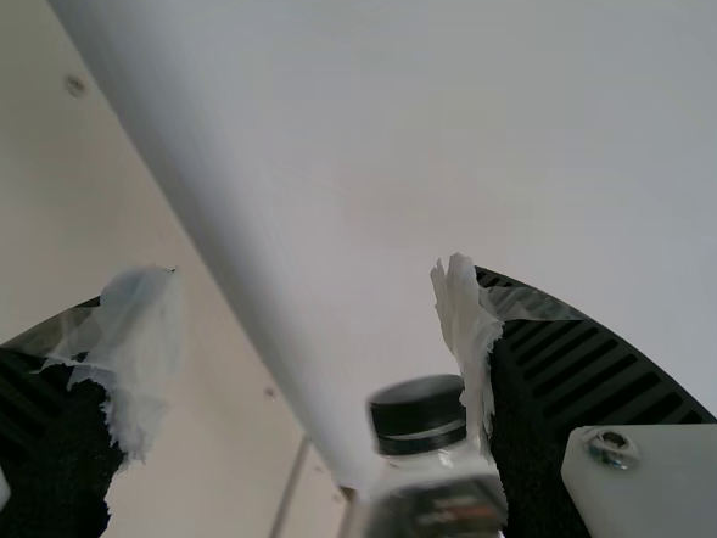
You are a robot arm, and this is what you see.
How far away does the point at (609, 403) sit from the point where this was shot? From where the picture was taken, the point at (609, 403) is about 3.1 inches away.
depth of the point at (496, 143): The camera sees the point at (496, 143) at a depth of 15.1 inches.
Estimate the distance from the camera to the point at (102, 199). The camera's distance to the point at (102, 199) comes out to 14.5 inches.
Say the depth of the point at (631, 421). The estimated depth of the point at (631, 421) from the camera is 3.0 inches.
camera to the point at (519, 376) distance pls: The distance from the camera to the point at (519, 376) is 3.4 inches.
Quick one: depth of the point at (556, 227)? In camera coordinates, the point at (556, 227) has a depth of 17.3 inches.
